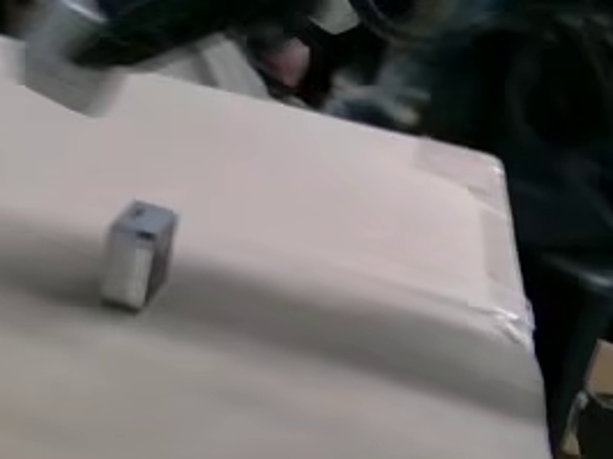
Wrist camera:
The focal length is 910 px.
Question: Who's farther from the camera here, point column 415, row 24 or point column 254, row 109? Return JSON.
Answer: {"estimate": "point column 254, row 109"}

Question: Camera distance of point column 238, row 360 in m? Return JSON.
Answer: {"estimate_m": 0.386}

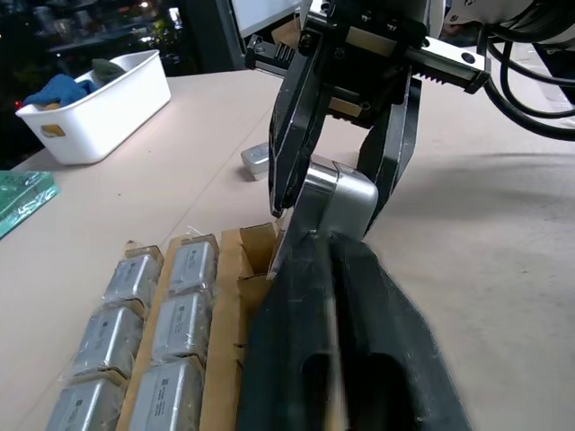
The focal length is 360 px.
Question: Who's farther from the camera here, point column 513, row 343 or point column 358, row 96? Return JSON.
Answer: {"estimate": "point column 513, row 343"}

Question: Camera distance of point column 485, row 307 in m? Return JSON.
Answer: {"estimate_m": 0.220}

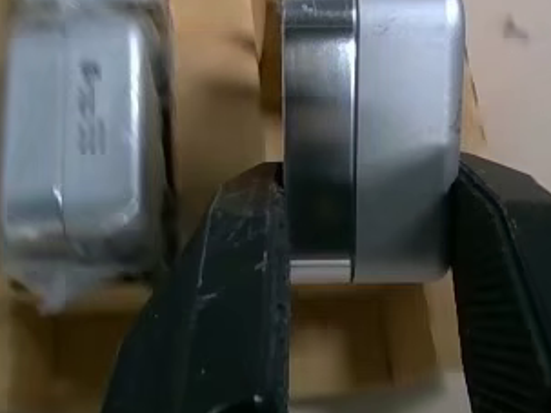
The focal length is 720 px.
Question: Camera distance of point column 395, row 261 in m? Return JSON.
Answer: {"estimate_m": 0.094}

